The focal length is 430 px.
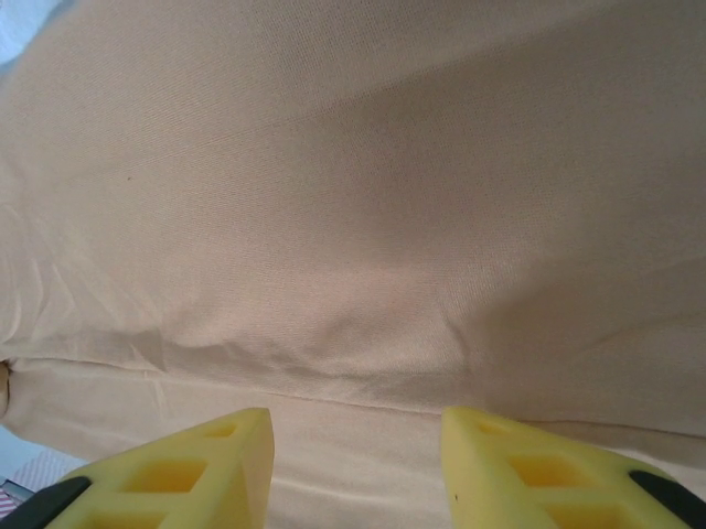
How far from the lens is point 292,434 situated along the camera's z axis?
166 millimetres

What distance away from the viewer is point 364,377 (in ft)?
0.428

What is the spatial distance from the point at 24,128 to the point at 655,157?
0.601 ft

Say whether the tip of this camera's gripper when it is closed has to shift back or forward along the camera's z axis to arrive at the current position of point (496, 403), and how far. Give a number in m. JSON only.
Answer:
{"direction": "forward", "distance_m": 0.019}

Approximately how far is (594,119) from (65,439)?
39.3 cm

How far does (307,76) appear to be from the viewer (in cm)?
9.2

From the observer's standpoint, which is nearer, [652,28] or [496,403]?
[652,28]

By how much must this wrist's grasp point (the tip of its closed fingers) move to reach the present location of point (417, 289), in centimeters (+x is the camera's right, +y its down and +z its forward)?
(1.5, -2.9, 1.3)

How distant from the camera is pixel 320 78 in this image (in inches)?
3.56

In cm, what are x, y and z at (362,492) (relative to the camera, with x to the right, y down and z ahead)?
(0.6, 8.6, 16.4)

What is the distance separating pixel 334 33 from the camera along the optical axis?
0.277 feet

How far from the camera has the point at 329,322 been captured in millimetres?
126

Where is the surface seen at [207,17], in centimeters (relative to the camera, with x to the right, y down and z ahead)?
(-3.1, -5.5, 9.5)

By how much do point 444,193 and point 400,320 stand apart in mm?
37

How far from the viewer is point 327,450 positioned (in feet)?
0.527

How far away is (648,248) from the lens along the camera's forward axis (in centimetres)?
7.7

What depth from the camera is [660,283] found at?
7.9 cm

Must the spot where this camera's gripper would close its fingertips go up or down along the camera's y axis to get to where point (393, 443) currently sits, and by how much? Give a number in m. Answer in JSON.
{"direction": "down", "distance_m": 0.023}

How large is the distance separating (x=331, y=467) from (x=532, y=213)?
12.7 centimetres

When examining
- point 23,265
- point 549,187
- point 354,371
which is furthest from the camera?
point 23,265

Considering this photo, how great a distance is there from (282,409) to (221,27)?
12.5cm

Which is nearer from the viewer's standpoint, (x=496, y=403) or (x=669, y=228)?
(x=669, y=228)

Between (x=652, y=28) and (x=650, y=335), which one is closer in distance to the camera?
(x=652, y=28)

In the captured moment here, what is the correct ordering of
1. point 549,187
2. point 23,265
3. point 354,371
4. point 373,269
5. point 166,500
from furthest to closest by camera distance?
point 23,265
point 354,371
point 373,269
point 549,187
point 166,500

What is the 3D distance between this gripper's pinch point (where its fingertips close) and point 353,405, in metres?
0.048

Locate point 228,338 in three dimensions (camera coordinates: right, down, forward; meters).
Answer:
(-0.042, 0.026, 0.154)

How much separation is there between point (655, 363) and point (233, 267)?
0.360 feet
